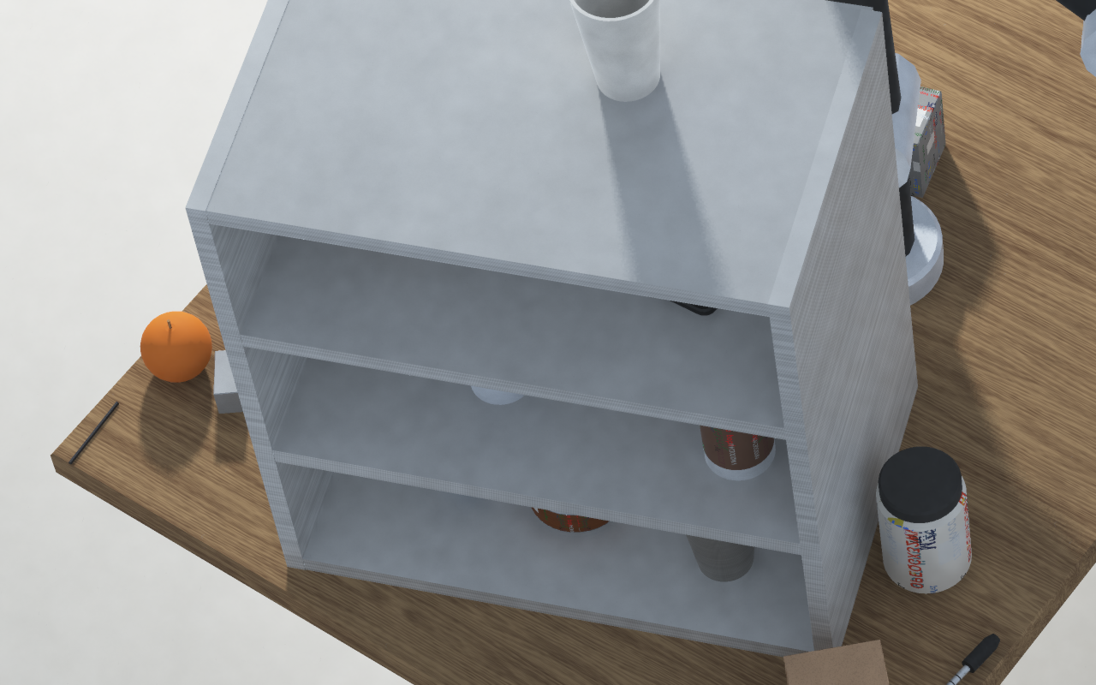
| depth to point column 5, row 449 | 532 centimetres |
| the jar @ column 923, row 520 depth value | 410 centimetres |
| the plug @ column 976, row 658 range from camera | 414 centimetres |
